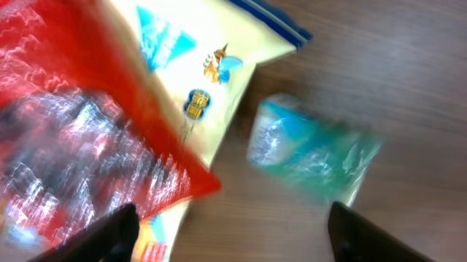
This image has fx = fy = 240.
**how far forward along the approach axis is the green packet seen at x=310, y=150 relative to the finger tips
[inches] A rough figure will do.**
4 in

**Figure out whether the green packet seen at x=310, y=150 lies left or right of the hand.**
Right

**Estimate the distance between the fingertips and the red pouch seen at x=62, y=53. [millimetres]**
91 mm

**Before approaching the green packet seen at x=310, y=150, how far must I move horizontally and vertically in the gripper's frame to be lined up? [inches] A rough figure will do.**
2 in right / 1 in down

